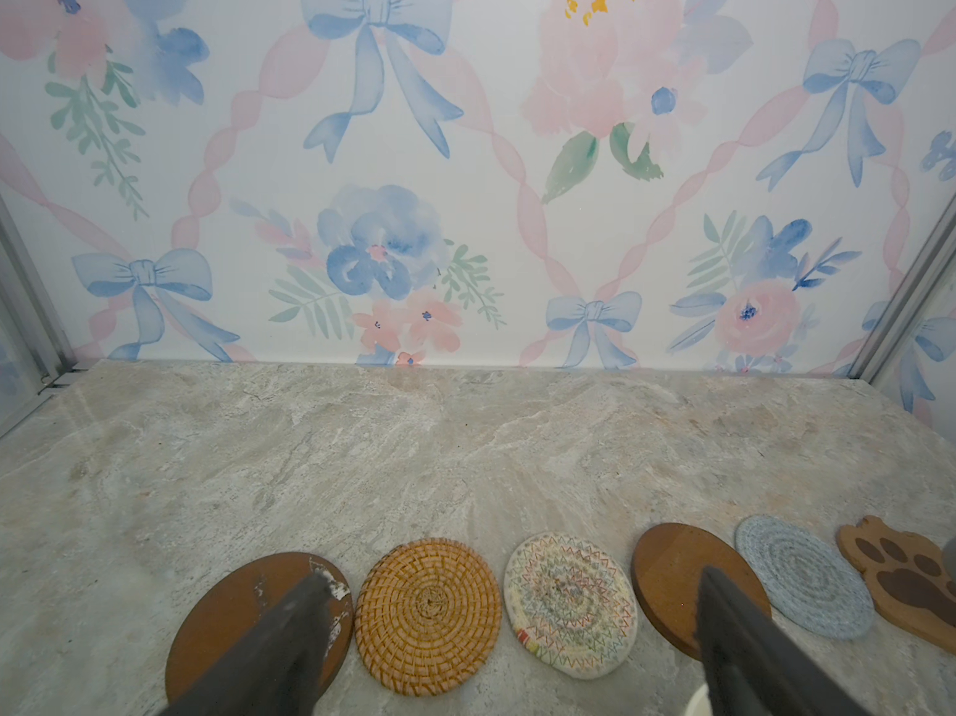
- to reach the rattan coaster seen at (431, 614) the gripper should move how much each direction in its frame
In inches, please. Format: JSON Positive means right and up and forward.
- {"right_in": -2.1, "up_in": -8.2, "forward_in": 5.2}
- Teleop check — nudging the hand 4in forward, would it still be short of the scuffed brown disc seen at (677, 550)? Format: JSON
- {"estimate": true}
- State the lateral offset of the scuffed brown disc seen at (677, 550) with respect to the gripper tips. In inches, please. Format: JSON Positive means right.
- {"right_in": 6.1}
